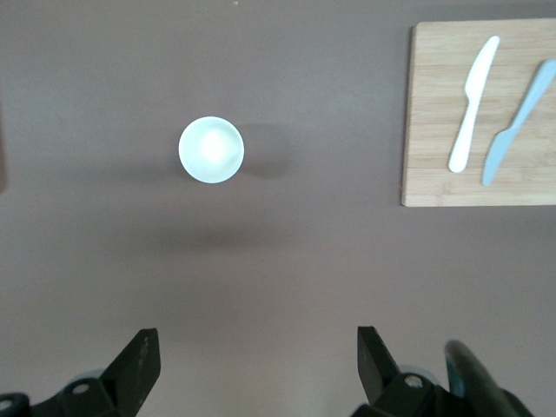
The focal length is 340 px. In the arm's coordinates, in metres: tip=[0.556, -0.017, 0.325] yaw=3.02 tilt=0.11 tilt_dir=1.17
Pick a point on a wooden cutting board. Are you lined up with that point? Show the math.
Wooden cutting board: at (478, 113)
Going straight down, the gripper lands at: (277, 201)
Offset right in the image ≈ 0.270 m
Offset up in the image ≈ 0.119 m
Image right, in the arm's axes = (cos(yaw), sin(yaw)) = (cos(3.02), sin(3.02)) = (-0.993, 0.121)
Image up, in the arm's axes = (-sin(yaw), cos(yaw)) = (-0.121, -0.993)
Move = offset right × image right + offset up × image up = 0.270 × (-0.993, 0.121) + 0.119 × (-0.121, -0.993) = (-0.283, -0.085) m
Target = tip + move = (0.556, -0.017) + (-0.283, -0.085) = (0.273, -0.102) m
Length of the move = √((-0.283)² + (-0.085)²) = 0.295 m
Lined up (within 0.02 m)? 0.295 ≥ 0.02, so no
